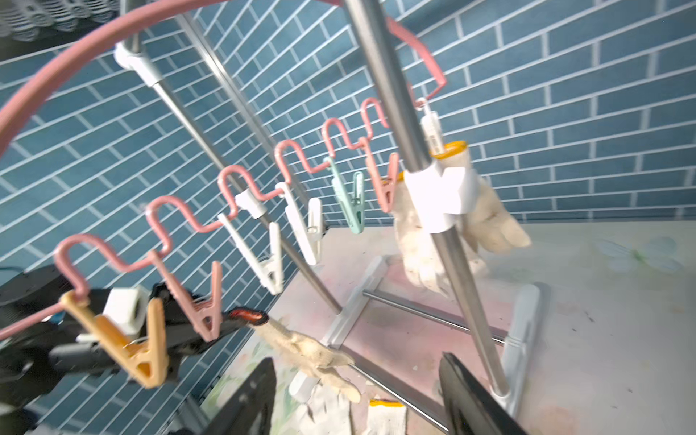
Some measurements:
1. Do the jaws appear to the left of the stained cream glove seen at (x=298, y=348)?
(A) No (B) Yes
A
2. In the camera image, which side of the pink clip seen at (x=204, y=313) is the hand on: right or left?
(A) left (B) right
B
